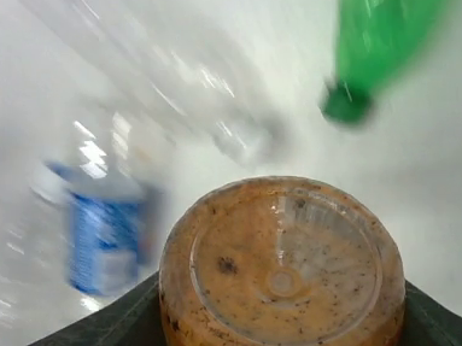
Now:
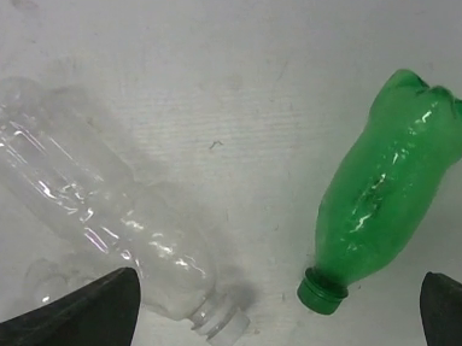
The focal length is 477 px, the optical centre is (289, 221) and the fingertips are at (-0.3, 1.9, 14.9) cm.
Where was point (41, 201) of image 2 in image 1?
[79, 35]
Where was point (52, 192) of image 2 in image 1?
[89, 27]
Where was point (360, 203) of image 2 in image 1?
out of view
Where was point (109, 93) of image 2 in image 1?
out of view
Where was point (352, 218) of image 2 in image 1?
[370, 11]
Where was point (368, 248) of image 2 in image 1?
[387, 43]
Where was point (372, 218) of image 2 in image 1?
[387, 8]
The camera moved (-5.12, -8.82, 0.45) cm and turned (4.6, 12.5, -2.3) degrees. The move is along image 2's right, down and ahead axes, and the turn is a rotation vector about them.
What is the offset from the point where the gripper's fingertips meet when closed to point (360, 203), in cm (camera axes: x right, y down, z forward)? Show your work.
Match in image 1: out of view, so can't triangulate
Estimated depth ≈ 27.8 cm
Right of the camera = (x − centre x) × depth ÷ focal length = (360 − 289) × 27.8 ÷ 477 = 4.1 cm
Down from the camera = (y − centre y) × depth ÷ focal length = (203 − 221) × 27.8 ÷ 477 = -1.0 cm
From the fingertips = (right, down, depth) − fingertips = (4.1, -1.0, 27.8) − (-0.3, 1.9, 14.9) = (4.4, -2.9, 12.9) cm
If I closed now, would that point be between the fingertips? no
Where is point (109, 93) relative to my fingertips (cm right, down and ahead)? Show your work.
Match in image 1: out of view, so can't triangulate
Estimated depth ≈ 32.9 cm
Right of the camera = (x − centre x) × depth ÷ focal length = (109 − 289) × 32.9 ÷ 477 = -12.4 cm
Down from the camera = (y − centre y) × depth ÷ focal length = (93 − 221) × 32.9 ÷ 477 = -8.8 cm
From the fingertips = (right, down, depth) − fingertips = (-12.4, -8.8, 32.9) − (-0.3, 1.9, 14.9) = (-12.1, -10.7, 18.0) cm
If I closed now, would that point be between the fingertips? no
